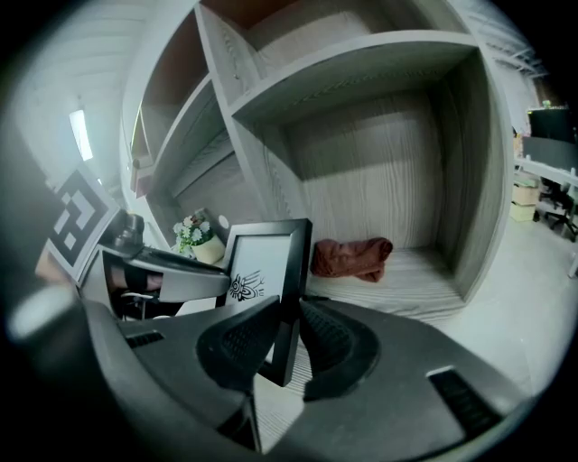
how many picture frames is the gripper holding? The gripper is holding one picture frame.
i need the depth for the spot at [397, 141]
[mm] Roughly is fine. From where the picture was taken, the spot at [397, 141] is about 153 millimetres away.
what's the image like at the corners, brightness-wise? Very dark, heavy vignetting
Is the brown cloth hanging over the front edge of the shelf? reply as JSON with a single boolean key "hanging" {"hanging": false}
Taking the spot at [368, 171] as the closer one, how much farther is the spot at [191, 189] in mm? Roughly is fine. Behind the spot at [368, 171], at a greater camera distance, sits the spot at [191, 189], by 238 millimetres.
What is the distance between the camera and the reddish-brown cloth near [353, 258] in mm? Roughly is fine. The reddish-brown cloth near [353, 258] appears at a camera distance of 216 millimetres.
